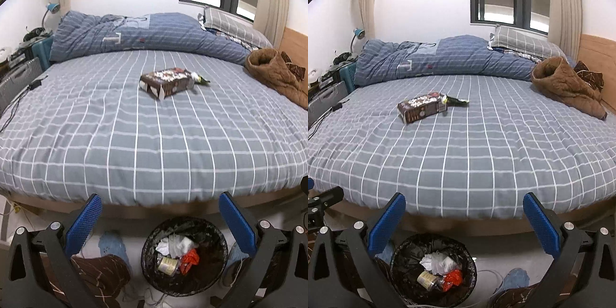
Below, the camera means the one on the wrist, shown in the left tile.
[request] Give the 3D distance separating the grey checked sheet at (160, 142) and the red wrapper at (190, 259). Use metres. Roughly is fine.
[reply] 0.53 m
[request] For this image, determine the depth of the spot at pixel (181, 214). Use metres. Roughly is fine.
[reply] 0.41 m
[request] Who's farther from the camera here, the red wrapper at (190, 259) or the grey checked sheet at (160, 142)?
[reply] the red wrapper
